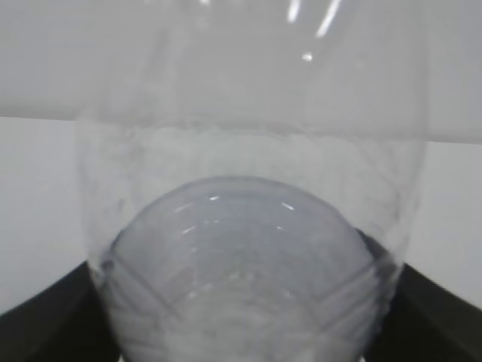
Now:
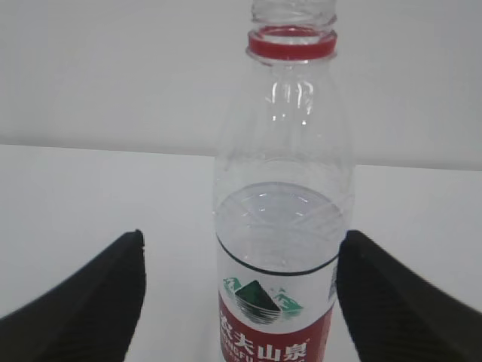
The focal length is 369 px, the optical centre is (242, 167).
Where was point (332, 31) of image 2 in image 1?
out of view
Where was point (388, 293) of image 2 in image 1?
on the gripper
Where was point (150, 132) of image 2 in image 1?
[84, 94]
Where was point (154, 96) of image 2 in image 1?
[86, 45]
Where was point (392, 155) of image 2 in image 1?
[389, 126]
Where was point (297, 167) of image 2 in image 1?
[273, 140]
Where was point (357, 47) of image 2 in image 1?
out of view
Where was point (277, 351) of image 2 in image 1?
out of view
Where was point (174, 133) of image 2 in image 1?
[116, 97]
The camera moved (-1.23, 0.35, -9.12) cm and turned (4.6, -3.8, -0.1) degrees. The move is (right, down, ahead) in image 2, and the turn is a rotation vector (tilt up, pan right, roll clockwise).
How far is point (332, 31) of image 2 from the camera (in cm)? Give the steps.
Same point in image 1: out of view, so can't triangulate
Estimated depth: about 35.0 cm
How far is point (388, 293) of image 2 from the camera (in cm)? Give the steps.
Same point in image 1: it moves with the camera, so can't triangulate
Estimated depth: about 8.5 cm
